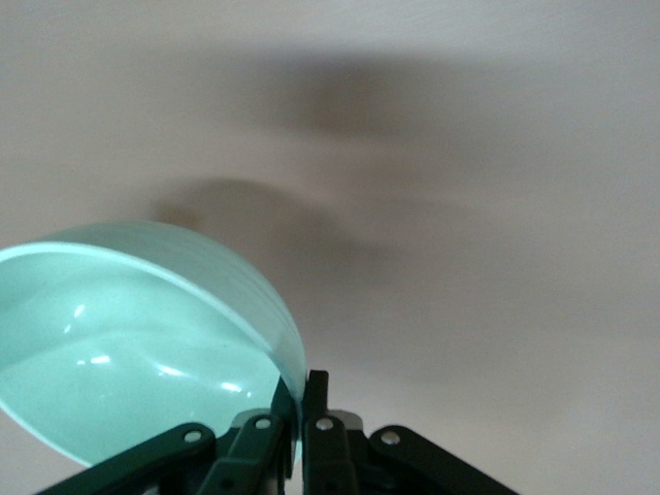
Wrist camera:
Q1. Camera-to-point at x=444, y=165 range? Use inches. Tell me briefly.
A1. Around 8.1 inches.

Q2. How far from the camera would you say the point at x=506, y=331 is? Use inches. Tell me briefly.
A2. The depth is 9.8 inches.

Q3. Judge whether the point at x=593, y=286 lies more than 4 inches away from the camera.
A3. yes

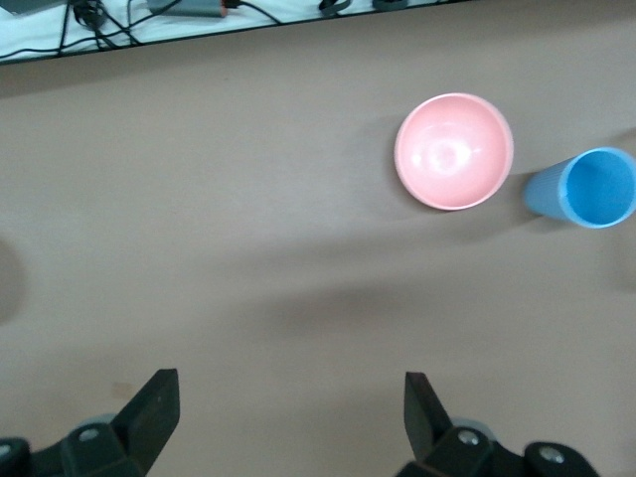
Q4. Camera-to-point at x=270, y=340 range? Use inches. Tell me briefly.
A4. Around 20.7 inches.

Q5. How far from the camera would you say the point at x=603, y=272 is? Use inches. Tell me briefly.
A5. The depth is 20.2 inches.

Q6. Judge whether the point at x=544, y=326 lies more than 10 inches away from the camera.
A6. yes

